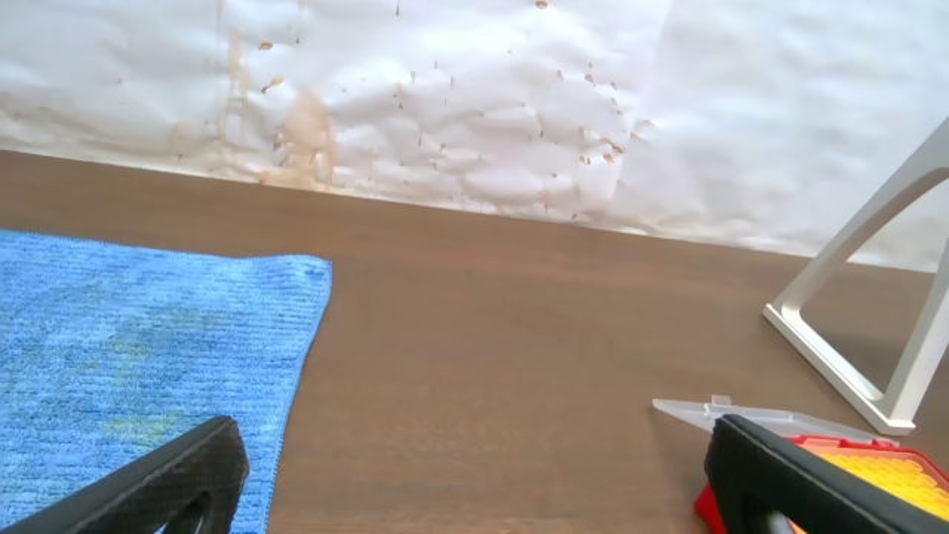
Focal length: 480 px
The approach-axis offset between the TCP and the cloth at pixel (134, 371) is 16.0 cm.
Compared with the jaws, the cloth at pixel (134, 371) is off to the left.
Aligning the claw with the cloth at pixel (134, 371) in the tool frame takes 22.3 cm left and 12.2 cm down.
